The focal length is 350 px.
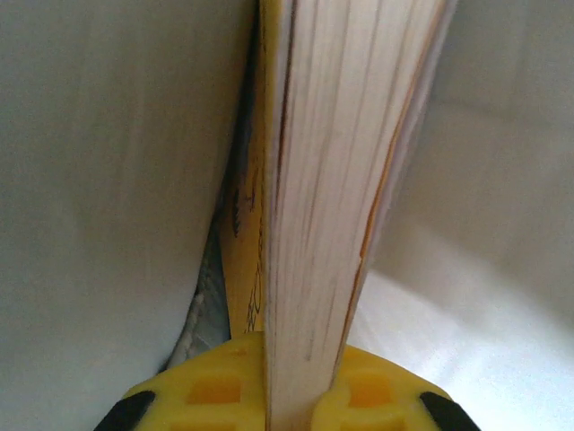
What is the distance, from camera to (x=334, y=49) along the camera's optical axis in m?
0.042

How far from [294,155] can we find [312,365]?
36 millimetres

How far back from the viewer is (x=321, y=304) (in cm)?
5.5

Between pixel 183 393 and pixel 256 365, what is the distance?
0.050 ft

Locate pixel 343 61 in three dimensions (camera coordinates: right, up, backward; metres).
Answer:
(0.007, 0.019, -0.043)

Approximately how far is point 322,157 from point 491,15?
6.7cm

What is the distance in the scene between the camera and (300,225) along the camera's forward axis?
0.049 metres

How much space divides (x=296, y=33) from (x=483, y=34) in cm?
6.6

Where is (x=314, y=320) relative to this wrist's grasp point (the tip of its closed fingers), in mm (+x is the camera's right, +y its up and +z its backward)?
(3, 19, 38)

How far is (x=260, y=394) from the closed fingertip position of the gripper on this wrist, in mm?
30

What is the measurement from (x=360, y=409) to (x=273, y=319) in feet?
0.076

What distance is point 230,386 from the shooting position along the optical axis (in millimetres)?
70

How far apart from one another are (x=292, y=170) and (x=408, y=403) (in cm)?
4.6

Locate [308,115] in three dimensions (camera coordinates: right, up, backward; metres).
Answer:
(0.002, 0.013, -0.044)

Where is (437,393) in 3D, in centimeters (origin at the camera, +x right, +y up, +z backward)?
(2.7, -3.3, -6.3)

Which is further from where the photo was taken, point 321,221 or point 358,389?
point 358,389

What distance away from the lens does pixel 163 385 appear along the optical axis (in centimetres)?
6.6

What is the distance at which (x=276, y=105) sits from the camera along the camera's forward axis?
0.044 meters

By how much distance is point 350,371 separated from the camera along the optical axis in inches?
2.82

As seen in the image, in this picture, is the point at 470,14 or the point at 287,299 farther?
the point at 470,14

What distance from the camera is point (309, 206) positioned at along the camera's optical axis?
0.048 meters

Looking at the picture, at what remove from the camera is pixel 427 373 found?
12.4 cm
